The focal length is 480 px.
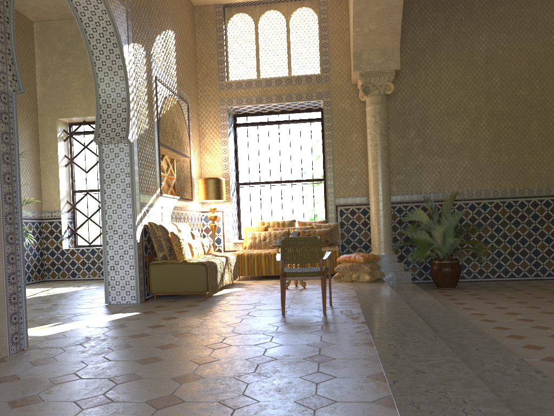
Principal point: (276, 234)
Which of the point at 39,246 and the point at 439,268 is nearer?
the point at 439,268

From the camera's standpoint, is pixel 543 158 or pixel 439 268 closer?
pixel 439 268

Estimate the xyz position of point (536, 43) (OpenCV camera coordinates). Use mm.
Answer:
(7079, -5226, 13072)

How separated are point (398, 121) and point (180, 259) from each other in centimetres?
759

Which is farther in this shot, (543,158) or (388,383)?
(543,158)

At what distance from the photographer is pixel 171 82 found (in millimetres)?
11743

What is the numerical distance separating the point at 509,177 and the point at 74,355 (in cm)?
1203

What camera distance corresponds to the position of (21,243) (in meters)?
5.79

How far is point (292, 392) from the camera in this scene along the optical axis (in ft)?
12.8

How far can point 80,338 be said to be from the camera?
249 inches

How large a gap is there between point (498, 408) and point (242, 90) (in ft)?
40.0

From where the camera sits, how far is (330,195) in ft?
45.2

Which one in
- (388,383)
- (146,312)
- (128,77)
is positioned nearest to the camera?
(388,383)

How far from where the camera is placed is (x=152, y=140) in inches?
409

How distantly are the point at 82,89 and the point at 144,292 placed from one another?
8143 mm

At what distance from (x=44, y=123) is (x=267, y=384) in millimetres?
13556

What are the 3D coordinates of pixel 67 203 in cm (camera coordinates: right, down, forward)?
(-660, -99, 1509)

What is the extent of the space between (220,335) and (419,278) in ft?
28.7

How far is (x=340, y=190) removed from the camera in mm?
13747

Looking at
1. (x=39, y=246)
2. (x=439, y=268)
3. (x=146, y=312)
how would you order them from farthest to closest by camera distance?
1. (x=39, y=246)
2. (x=439, y=268)
3. (x=146, y=312)

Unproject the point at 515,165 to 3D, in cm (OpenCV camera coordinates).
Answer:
(657, -191, 1318)

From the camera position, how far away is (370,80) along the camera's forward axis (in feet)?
41.4

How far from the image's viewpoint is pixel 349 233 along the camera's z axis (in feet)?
45.1
